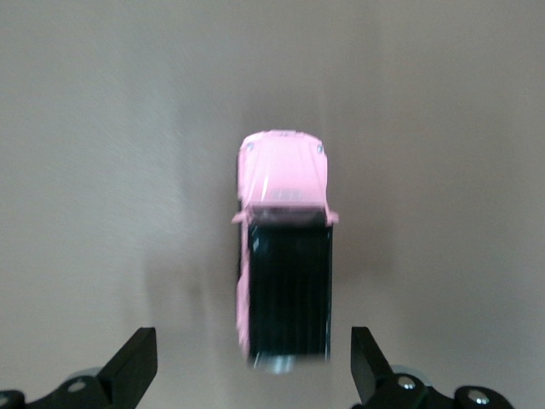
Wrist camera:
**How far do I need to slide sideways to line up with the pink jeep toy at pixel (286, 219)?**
right 1.5 cm

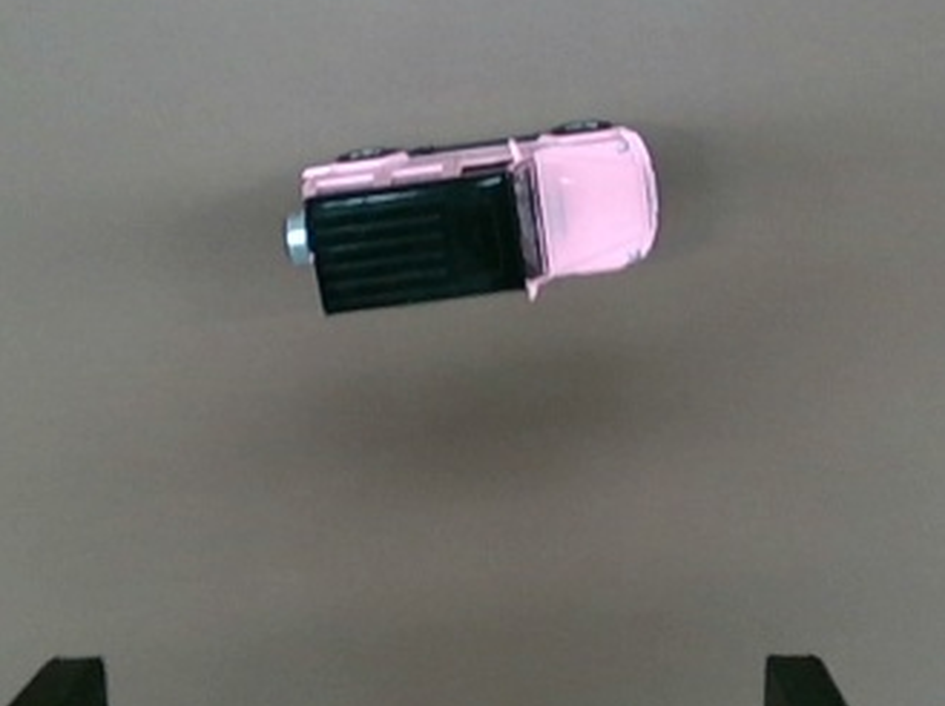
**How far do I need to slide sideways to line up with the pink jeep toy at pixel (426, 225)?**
left 1.8 cm

